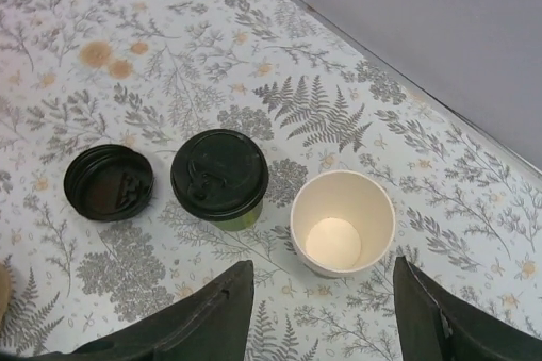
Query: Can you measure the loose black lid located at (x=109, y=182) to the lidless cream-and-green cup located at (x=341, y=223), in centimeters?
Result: 26.8 cm or so.
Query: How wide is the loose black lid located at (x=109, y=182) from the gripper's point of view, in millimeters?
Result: It's about 99 mm across.
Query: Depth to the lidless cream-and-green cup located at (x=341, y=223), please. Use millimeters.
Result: The lidless cream-and-green cup located at (x=341, y=223) sits about 460 mm away.
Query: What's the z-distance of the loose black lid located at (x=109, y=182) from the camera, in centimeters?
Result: Depth: 47.3 cm.
